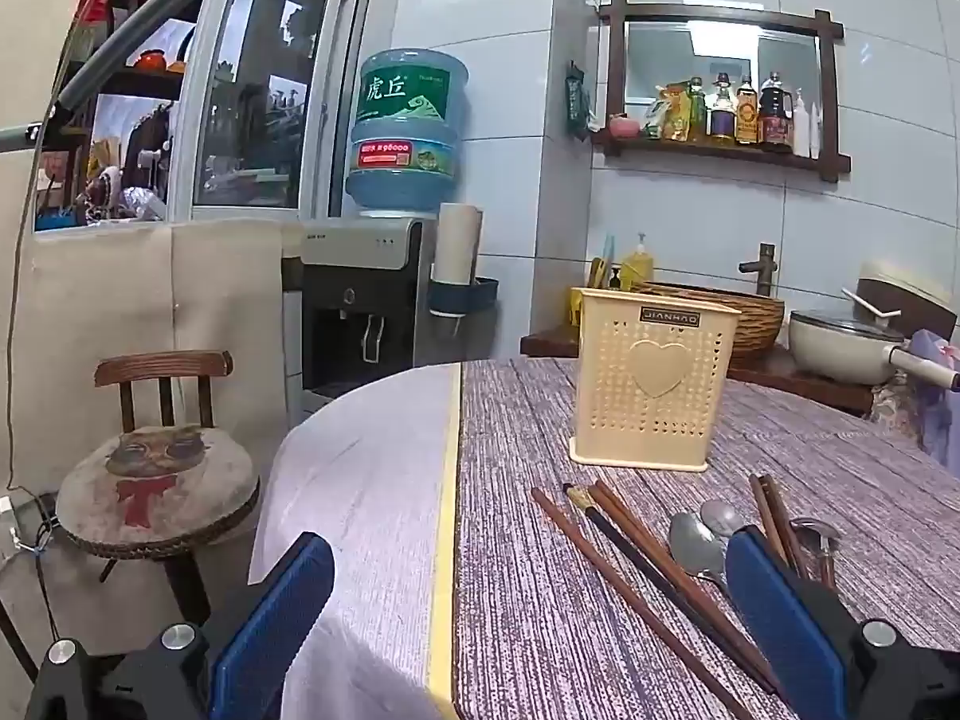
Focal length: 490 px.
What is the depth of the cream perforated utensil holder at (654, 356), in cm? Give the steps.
True span ≈ 13.0 cm
Opposite edges: (579, 375), (721, 388)
Apparent span = √((721 - 579)² + (388 - 375)²) = 143 px
Depth = focal length × true span / apparent span = 490 × 13.0 / 143 = 44.5 cm
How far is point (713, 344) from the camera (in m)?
0.407
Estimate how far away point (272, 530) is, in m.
0.300
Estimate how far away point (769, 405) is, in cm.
68.4
